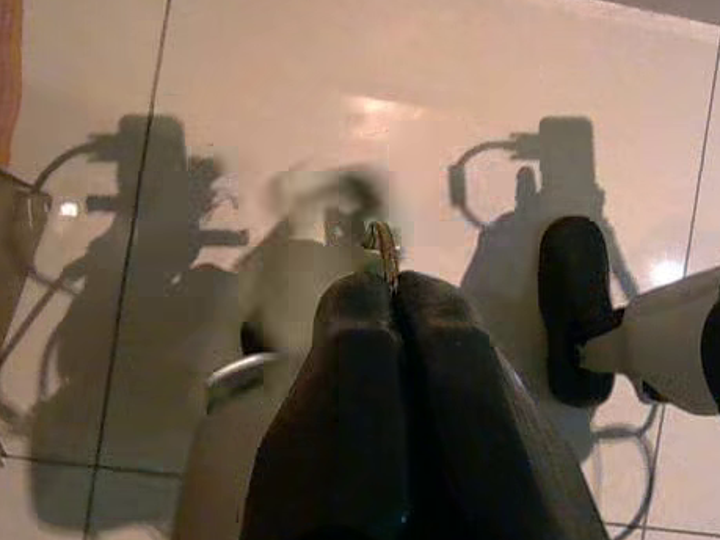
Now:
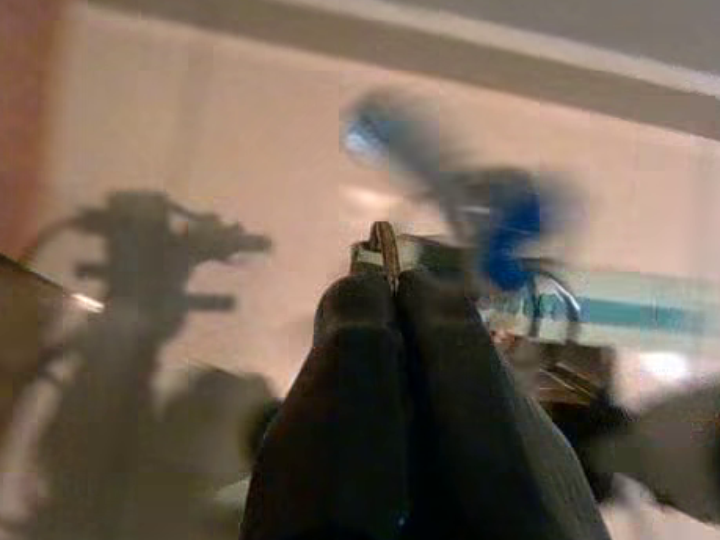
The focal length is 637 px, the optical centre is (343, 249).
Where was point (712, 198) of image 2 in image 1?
[719, 88]
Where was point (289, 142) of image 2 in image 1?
[274, 34]
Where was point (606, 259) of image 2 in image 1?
[605, 154]
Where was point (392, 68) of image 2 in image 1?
out of view
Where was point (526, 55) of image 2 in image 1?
out of view
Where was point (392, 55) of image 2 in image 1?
out of view
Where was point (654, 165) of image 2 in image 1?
[659, 54]
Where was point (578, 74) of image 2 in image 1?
out of view
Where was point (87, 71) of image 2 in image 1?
out of view
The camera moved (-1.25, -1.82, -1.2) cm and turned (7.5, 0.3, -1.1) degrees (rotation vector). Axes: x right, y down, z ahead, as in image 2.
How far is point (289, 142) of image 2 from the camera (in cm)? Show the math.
Match in image 1: (274, 34)
Lens distortion: small
Without the rotation = (274, 34) rotated by (-7.5, -0.3, 1.1) degrees = (276, 122)
Shift in y = 122 - 142 = -20 px
Pixels from centre = 122 - 249 = -127 px
Depth = (focal length * move down - pixels from centre * move ahead) / shift = (637 * (-1.82) - (-127) * (-1.2)) / (-20) = (-1159.34 - 152.4) / (-20) = -1311.74 / (-20) = 65.6 cm
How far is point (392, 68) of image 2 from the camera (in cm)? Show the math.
Match in image 1: out of view, so can't triangulate
Depth: about 67.8 cm
